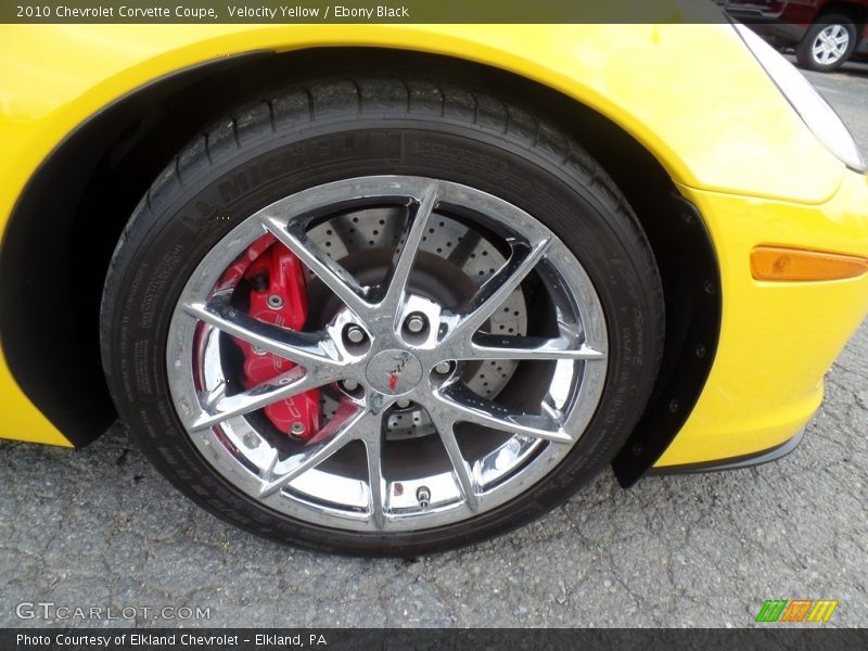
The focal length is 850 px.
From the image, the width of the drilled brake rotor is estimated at 28cm.
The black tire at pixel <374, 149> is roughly 58cm across.
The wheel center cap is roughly 7cm across.
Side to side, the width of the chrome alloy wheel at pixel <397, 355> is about 53cm.
